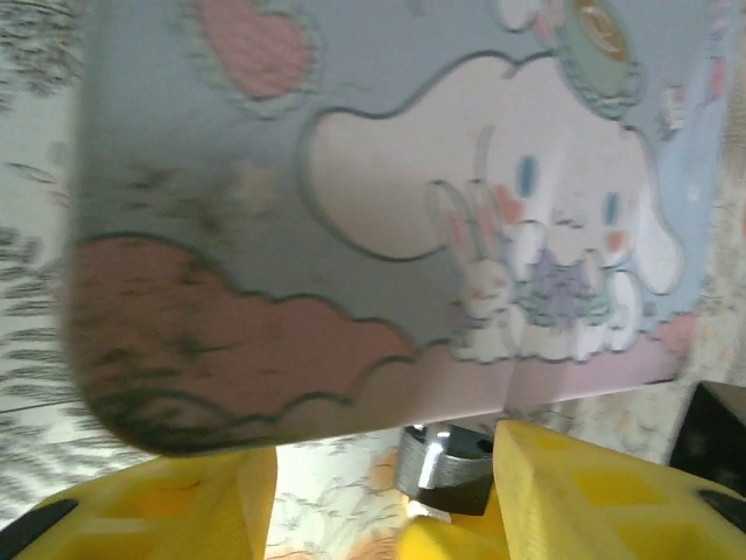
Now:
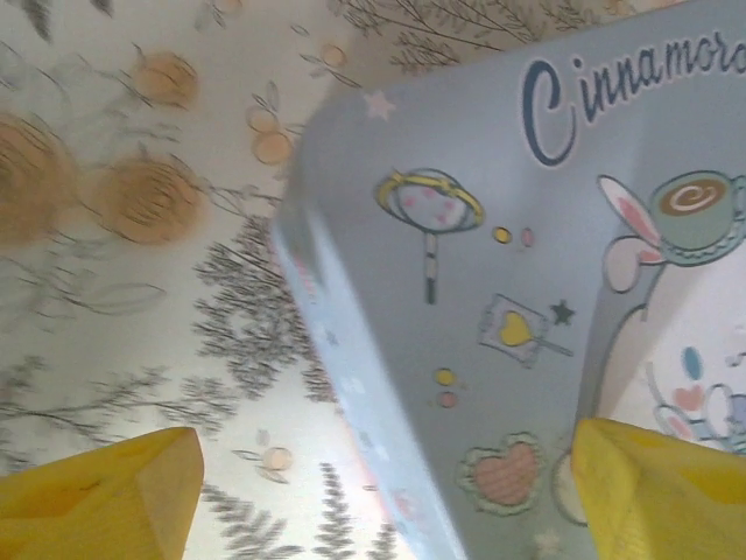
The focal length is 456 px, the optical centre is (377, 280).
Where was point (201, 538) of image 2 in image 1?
out of view
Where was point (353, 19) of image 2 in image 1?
out of view
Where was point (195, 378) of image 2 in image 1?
out of view
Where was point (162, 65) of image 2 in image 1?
out of view
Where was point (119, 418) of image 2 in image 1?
out of view
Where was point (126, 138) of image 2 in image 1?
out of view
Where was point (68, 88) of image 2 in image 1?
out of view
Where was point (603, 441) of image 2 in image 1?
on the gripper
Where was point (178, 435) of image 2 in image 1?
on the gripper
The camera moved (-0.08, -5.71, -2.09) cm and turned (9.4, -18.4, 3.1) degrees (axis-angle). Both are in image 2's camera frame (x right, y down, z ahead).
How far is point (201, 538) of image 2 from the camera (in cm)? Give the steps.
Same point in image 1: out of view, so can't triangulate
Estimated depth ≈ 13.6 cm
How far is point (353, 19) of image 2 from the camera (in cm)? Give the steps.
Same point in image 1: out of view, so can't triangulate
Estimated depth ≈ 16.8 cm
